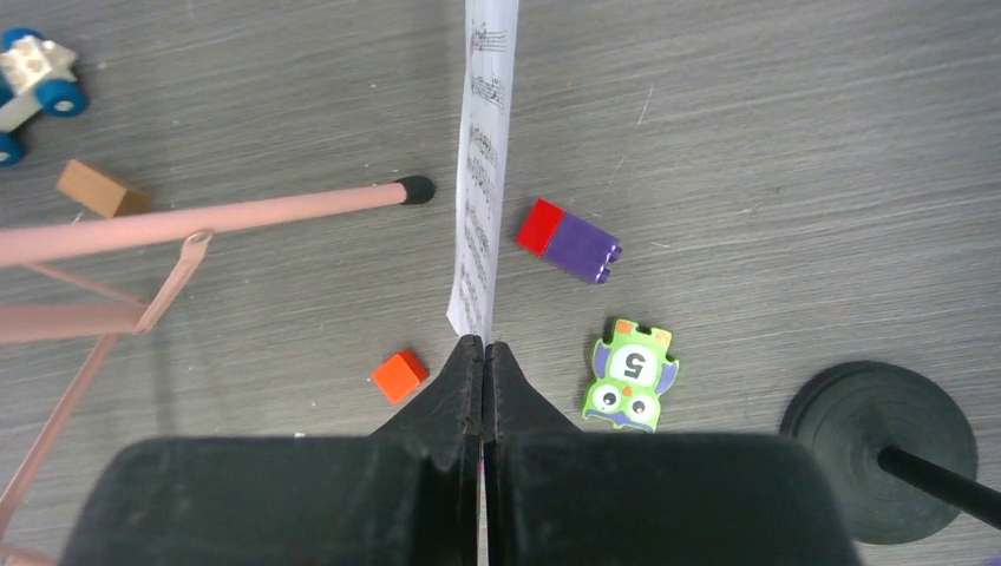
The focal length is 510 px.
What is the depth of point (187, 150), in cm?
38.0
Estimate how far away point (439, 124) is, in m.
0.36
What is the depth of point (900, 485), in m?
0.31
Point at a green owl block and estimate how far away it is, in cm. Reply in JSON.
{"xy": [634, 366], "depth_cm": 32.8}
